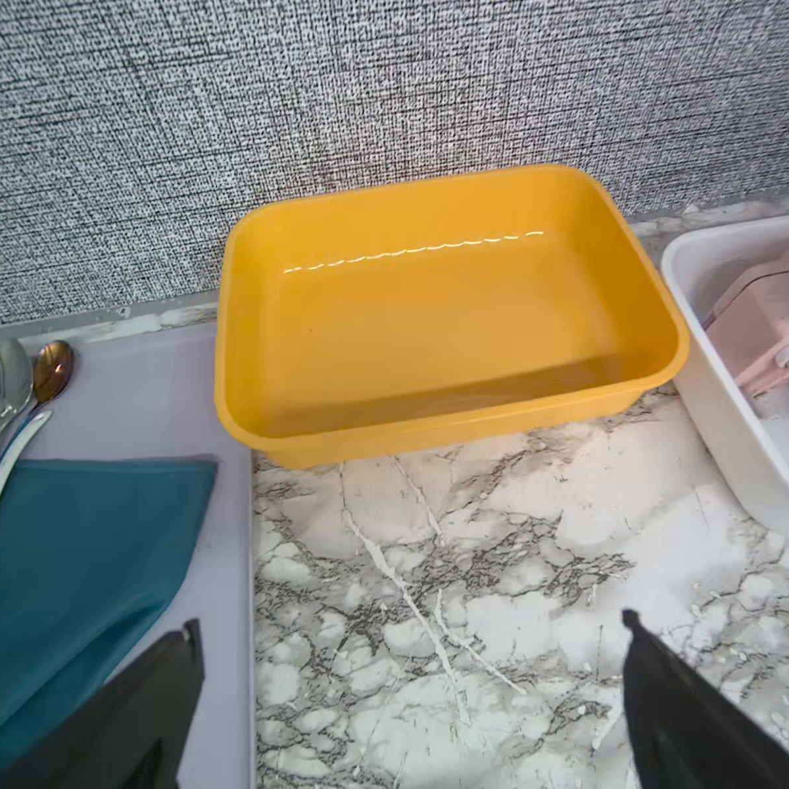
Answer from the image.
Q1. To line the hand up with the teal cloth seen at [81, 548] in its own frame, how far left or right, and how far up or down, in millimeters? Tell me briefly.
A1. The gripper should go 233 mm left and 147 mm down.

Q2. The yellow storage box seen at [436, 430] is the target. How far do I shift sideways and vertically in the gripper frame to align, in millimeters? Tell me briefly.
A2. It's 25 mm right and 63 mm down.

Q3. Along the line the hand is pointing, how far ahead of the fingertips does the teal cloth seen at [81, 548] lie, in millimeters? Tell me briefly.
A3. 180 mm along the approach axis.

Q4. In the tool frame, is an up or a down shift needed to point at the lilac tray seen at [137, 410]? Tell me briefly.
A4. Move the gripper down.

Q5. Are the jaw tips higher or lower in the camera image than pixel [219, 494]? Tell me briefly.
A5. The jaw tips are lower in the camera image.

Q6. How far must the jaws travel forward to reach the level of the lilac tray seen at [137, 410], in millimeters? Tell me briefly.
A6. 277 mm or so.

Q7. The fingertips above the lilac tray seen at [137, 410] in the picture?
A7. No.

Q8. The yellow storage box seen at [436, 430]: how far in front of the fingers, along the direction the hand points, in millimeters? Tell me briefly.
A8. About 195 mm, forward only.

